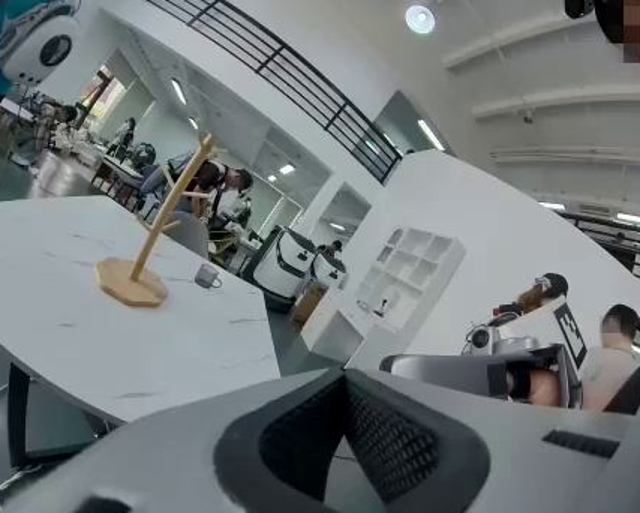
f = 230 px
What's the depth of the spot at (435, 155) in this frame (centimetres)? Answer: 329.3cm
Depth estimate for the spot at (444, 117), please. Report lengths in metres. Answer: 3.932m
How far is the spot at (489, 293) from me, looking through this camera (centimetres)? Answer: 170.6cm
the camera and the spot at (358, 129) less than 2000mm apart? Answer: no
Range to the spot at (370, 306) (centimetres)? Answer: 252.4cm
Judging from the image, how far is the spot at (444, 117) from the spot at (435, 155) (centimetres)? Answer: 157.7cm
